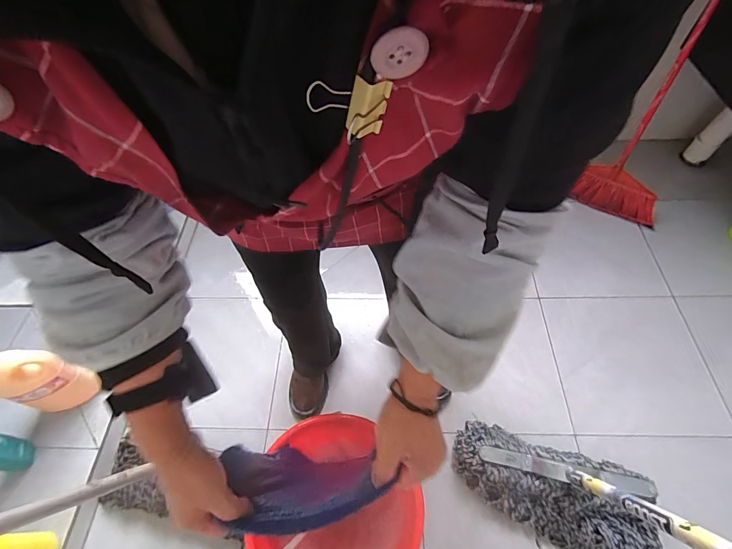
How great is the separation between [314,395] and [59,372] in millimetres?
583

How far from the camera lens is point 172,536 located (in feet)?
2.687

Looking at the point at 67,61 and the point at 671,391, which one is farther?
the point at 671,391

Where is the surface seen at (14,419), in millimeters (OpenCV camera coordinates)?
(-968, 400, 1015)

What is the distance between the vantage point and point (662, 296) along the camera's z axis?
1136mm

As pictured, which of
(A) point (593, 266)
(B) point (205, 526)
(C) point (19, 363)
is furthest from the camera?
(A) point (593, 266)

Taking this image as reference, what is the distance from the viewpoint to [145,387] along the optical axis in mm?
352

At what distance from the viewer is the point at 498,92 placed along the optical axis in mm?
147

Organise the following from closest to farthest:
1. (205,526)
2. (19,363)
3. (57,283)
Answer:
(57,283), (205,526), (19,363)

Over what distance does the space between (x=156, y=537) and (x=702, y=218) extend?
1.964 m

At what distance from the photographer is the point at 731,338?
1225 millimetres

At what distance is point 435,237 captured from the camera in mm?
321

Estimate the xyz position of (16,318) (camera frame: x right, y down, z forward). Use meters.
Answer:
(-1.042, 0.132, 1.097)

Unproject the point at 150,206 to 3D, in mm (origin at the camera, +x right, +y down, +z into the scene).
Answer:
(-188, -60, 322)

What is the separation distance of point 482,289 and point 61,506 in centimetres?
68.0

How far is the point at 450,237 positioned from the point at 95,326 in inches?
11.99

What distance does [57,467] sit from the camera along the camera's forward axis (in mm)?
852

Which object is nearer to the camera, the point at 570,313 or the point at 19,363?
the point at 19,363

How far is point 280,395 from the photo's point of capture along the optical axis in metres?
1.013

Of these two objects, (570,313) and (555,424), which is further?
(570,313)

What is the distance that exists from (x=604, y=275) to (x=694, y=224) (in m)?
0.526

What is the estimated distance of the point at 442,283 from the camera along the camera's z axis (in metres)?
0.319

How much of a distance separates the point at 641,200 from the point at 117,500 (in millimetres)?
1726
